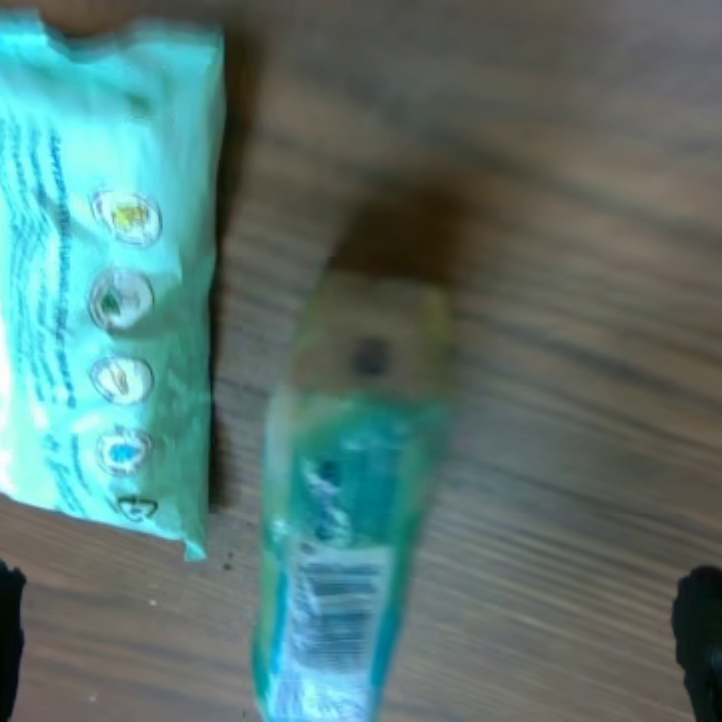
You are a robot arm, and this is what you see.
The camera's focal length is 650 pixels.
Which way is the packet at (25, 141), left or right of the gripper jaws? left
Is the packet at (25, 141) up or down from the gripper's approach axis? Up
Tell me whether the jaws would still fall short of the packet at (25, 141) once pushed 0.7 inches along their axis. Yes
